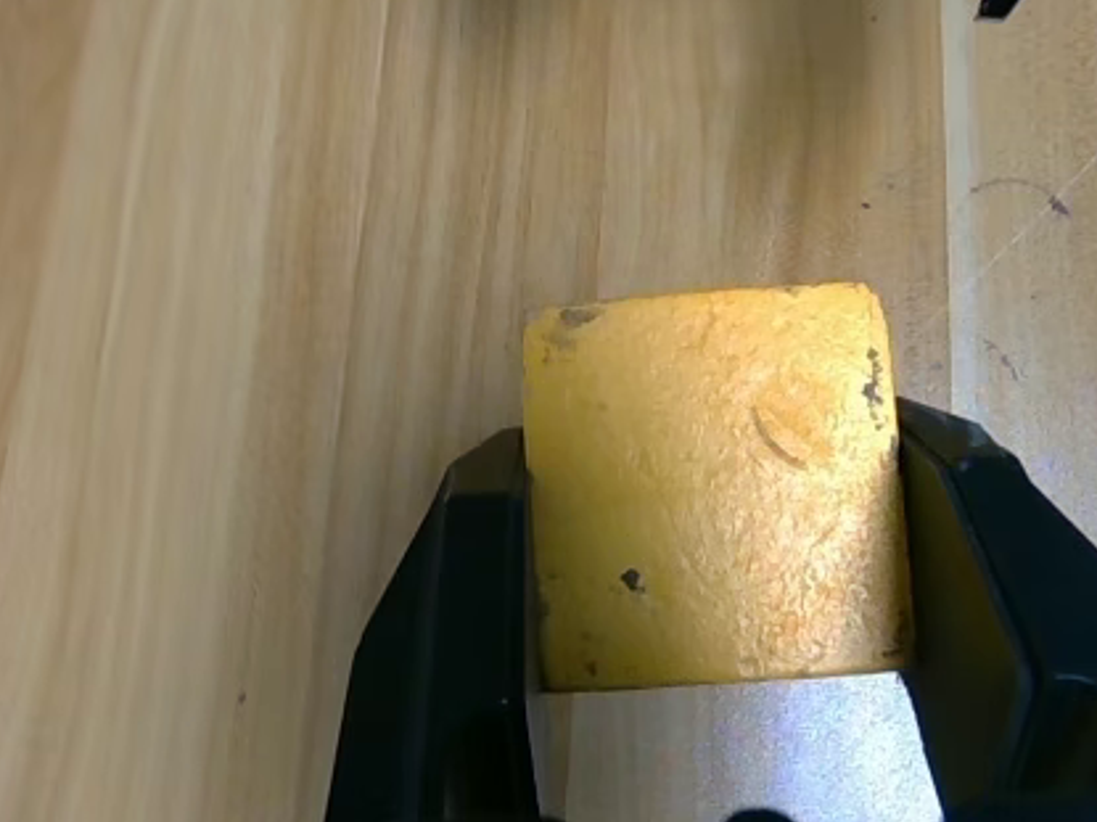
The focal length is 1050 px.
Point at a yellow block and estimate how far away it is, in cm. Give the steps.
Position in the image: (709, 432)
Edges: (702, 295), (727, 680)
Apparent size = √((727 - 702)² + (680 - 295)²) = 386 px
Real size ≈ 4.2 cm
Distance = focal length · real size / apparent size = 1050 · 4.2 / 386 = 11.4 cm
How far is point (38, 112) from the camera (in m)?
0.26
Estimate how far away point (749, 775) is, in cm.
21.6
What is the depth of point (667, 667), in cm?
10.8
